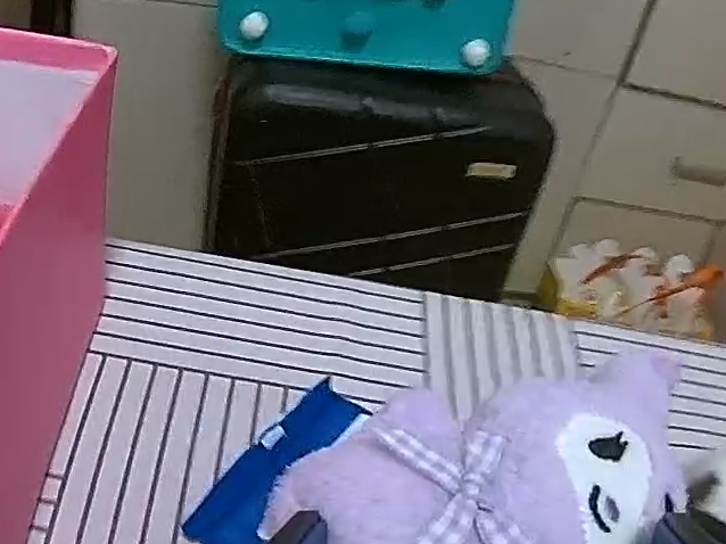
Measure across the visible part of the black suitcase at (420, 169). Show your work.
Physical size ≈ 34.3 cm
Opposite edges: (213, 140), (540, 187)
Size in pixels = √((540 − 213)² + (187 − 140)²) = 330 px
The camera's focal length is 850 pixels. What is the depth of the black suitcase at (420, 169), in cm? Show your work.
Distance = focal length × physical size / size in pixels = 850 × 34.3 / 330 = 88.3 cm
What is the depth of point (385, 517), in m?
0.141
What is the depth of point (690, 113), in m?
1.118
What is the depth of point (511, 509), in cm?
14.6
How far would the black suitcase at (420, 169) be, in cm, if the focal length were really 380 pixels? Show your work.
Distance = focal length × physical size / size in pixels = 380 × 34.3 / 330 = 39.5 cm
